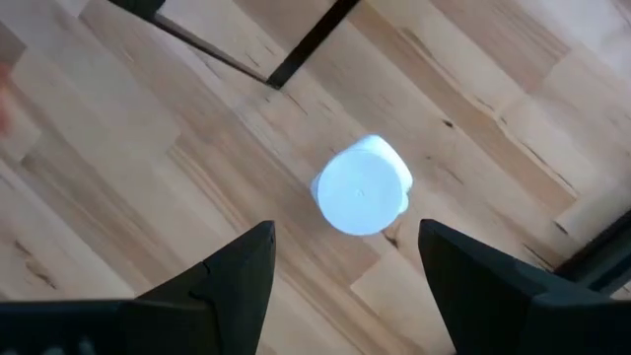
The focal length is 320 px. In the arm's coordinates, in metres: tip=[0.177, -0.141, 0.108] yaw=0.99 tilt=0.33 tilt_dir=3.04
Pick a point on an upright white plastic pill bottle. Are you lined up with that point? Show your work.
Upright white plastic pill bottle: pixel (362, 185)
Going straight down, the gripper lands at: (357, 214)
Gap right in the image ≈ 0.002 m
Gap up in the image ≈ 0.013 m
Image right, in the arm's axes = (cos(yaw), sin(yaw)) = (cos(0.99), sin(0.99)) = (0.549, 0.836)
Image up, in the arm's axes = (-sin(yaw), cos(yaw)) = (-0.836, 0.549)
Move = gap right * image right + gap up * image up = 0.002 * (0.549, 0.836) + 0.013 * (-0.836, 0.549) = (-0.010, 0.009) m
Goal = tip + move = (0.177, -0.141) + (-0.010, 0.009) = (0.167, -0.132) m
Distance to move = sqrt((-0.010)^2 + 0.009^2) = 0.013 m
Lined up (within 0.02 m)? 0.013 < 0.02, so yes
